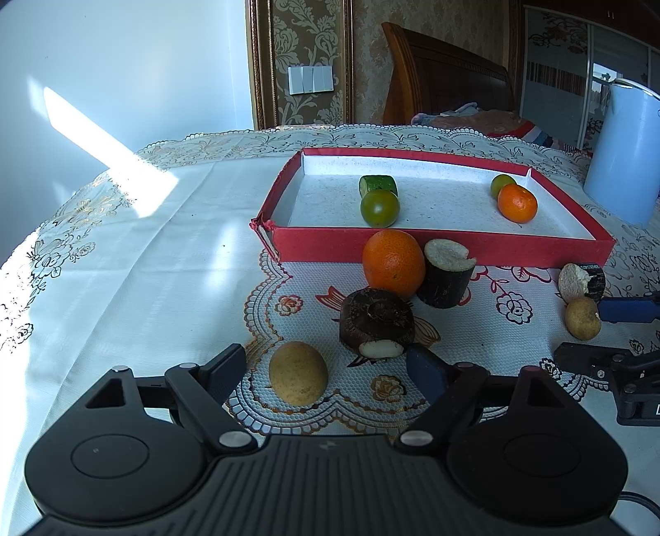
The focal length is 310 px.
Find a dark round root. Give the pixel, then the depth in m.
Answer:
(376,322), 0.156 m

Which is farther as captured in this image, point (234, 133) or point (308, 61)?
point (308, 61)

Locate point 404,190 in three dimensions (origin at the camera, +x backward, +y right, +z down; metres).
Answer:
(-0.327, 0.088, -0.093)

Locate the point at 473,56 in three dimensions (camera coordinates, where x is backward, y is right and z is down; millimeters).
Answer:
(-1399, 914, -1351)

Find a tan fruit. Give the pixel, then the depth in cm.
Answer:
(298, 373), 13.1 cm

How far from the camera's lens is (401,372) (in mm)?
154

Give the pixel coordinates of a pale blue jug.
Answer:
(627,153)

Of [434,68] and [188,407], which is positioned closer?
[188,407]

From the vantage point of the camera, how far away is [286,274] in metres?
0.216

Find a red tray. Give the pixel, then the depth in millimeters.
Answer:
[509,250], 205 millimeters

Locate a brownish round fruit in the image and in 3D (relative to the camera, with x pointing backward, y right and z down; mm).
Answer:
[583,318], at (-150, 170, 29)

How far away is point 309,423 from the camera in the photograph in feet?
0.434

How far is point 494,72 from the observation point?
163.2 cm

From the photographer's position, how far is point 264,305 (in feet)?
0.633

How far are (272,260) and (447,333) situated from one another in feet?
0.441

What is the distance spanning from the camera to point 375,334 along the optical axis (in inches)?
5.90

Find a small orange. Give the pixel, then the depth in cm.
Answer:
[517,203], 25.7 cm

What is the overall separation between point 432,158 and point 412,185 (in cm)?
5.0

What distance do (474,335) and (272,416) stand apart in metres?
0.125

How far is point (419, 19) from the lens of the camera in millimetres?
1032

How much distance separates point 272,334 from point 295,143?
407 mm

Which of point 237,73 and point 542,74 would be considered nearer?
point 237,73

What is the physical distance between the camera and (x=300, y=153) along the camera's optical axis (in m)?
0.341
